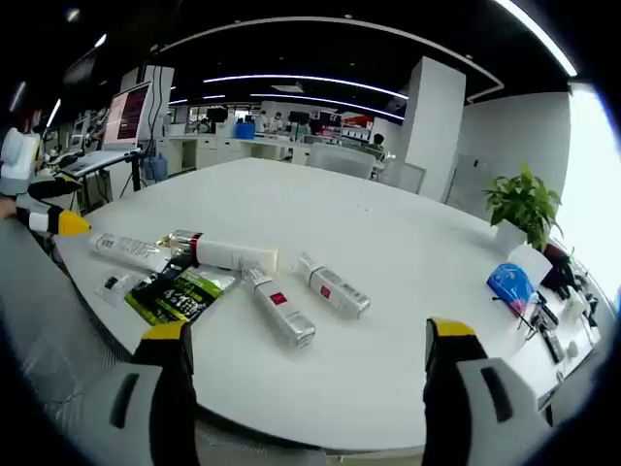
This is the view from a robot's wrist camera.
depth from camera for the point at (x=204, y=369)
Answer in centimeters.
Somewhere near 14.1 cm.

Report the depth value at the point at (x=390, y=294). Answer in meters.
Close to 0.282 m.

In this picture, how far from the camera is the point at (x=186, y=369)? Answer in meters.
0.062 m.

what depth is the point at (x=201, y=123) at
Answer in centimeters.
That's 337.1 cm.

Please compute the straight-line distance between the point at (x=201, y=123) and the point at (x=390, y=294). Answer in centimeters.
It comes to 453.1 cm.

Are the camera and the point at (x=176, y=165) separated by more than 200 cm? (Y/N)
Y

